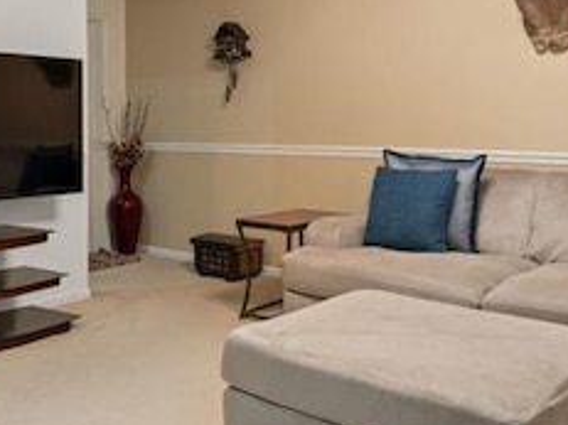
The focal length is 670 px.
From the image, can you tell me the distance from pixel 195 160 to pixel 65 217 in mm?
1461

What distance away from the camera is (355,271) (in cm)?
342

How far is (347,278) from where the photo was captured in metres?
3.45

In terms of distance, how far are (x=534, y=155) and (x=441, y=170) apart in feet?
1.85

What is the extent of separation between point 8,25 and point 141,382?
7.20 feet

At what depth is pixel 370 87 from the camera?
4.51 meters

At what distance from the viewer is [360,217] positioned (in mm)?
4000

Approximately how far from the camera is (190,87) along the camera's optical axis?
5.32 m

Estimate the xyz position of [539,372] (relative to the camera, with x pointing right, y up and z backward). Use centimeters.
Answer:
(68, -42, -211)

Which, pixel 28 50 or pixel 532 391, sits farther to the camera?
pixel 28 50

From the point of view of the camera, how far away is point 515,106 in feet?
13.3

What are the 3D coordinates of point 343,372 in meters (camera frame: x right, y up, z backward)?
(0.15, -0.45, -2.09)

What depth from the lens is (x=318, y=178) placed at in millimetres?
4803

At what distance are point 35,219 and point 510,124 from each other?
2.86 m

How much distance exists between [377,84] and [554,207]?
1.35 metres

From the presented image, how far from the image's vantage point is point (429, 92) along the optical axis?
170 inches

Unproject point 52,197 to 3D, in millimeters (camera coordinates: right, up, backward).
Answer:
(-1479, 95, -4123)

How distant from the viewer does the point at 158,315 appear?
403 centimetres

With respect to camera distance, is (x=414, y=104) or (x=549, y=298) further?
(x=414, y=104)

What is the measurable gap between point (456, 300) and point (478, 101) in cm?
152

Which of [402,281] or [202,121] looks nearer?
[402,281]

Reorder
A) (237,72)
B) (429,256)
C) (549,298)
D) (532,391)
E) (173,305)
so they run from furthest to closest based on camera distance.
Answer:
(237,72)
(173,305)
(429,256)
(549,298)
(532,391)

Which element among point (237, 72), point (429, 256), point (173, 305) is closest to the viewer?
point (429, 256)
